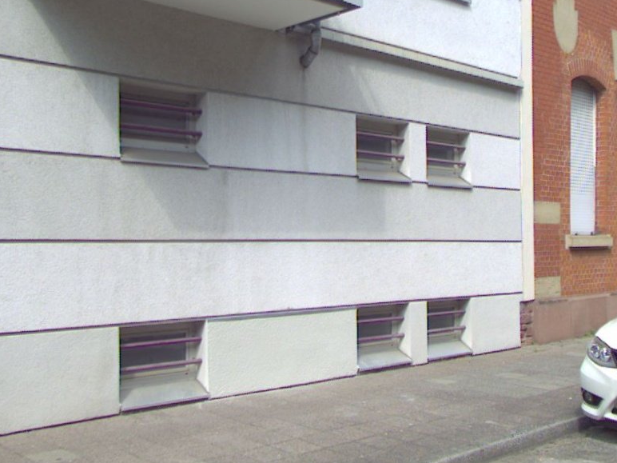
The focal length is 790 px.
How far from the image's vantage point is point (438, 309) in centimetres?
1003

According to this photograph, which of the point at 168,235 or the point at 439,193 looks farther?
the point at 439,193

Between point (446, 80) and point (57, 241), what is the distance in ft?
18.1

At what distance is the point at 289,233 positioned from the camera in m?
8.07

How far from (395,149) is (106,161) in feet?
13.1

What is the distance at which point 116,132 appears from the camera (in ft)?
21.8

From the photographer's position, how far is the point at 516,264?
1100cm

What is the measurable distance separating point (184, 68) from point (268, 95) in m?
1.04

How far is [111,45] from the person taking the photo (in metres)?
6.64

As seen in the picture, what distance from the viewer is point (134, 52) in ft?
22.3

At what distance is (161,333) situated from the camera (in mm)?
7132

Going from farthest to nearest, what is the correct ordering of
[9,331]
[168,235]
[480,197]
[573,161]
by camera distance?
[573,161] → [480,197] → [168,235] → [9,331]

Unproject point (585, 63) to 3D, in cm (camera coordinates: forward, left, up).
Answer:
(1233, -420, 246)

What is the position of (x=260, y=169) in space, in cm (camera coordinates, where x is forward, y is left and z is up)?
(777, 48, 58)

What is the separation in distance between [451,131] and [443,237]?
139cm

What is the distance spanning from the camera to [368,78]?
889 cm

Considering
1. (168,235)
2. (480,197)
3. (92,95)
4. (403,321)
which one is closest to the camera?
(92,95)

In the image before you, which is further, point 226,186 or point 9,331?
point 226,186

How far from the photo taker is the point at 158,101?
7134mm

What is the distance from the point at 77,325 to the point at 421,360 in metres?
4.54

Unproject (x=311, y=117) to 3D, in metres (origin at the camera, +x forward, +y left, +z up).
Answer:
(8.29, -0.02, 1.15)

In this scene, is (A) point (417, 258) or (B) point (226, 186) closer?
(B) point (226, 186)

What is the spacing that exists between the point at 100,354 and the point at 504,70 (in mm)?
6899
